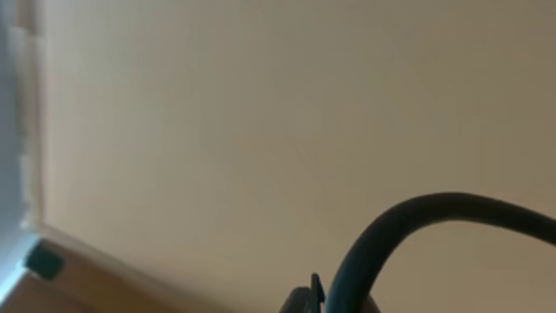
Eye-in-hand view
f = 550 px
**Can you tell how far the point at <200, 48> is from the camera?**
0.533 meters.

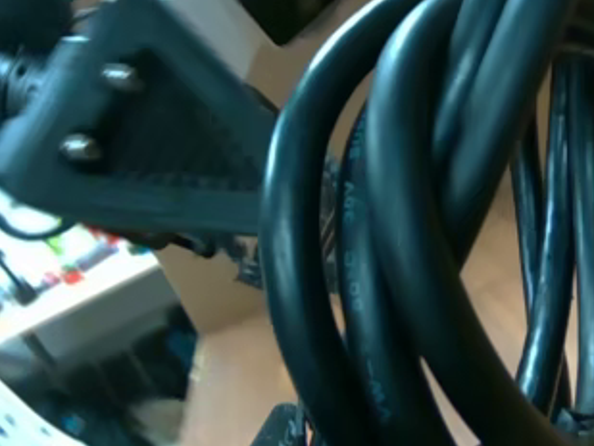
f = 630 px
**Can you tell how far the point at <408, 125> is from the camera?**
0.071 meters.

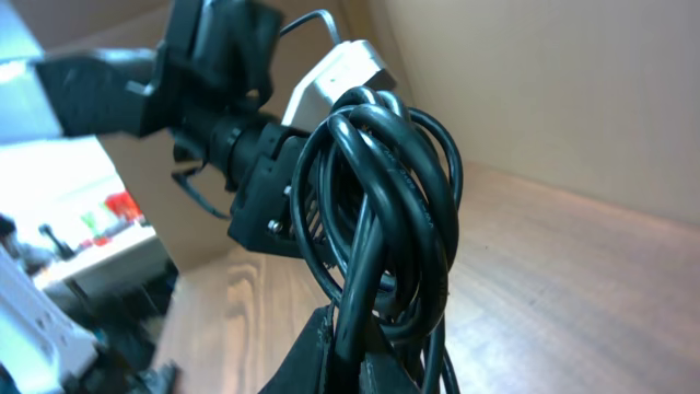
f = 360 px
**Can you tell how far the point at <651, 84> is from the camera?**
0.426 meters.

